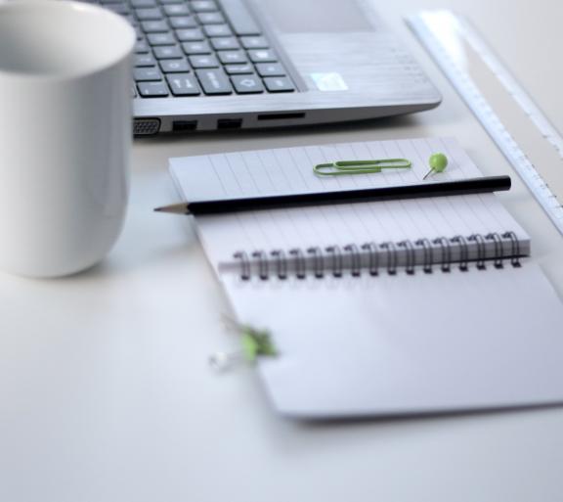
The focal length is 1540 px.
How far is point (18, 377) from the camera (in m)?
0.659
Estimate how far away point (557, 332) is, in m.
0.696
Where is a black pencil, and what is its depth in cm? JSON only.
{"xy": [342, 197], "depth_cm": 74.4}
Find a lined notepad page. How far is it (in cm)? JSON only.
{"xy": [334, 217], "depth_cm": 73.9}
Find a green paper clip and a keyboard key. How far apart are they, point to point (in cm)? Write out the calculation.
Green paper clip: pixel (360, 166), depth ≈ 77.8 cm
Keyboard key: pixel (214, 81), depth ≈ 81.2 cm
Gap across the image ≈ 8.8 cm
Depth gap = 81.2 − 77.8 = 3.4 cm
Straight-line distance = √(gap across the image² + depth gap²) = √(8.8² + 3.4²) = 9.4 cm
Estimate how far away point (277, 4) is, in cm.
91.2
